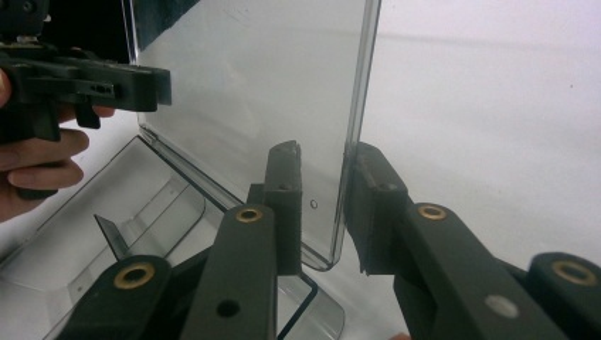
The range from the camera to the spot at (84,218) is 206 mm.
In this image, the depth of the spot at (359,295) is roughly 135 mm.
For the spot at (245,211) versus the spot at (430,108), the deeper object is the spot at (430,108).
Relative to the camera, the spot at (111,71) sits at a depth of 177 mm.
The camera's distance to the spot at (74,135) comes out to 213 mm.
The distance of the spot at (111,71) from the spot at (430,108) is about 187 mm.
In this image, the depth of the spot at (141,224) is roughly 222 mm.
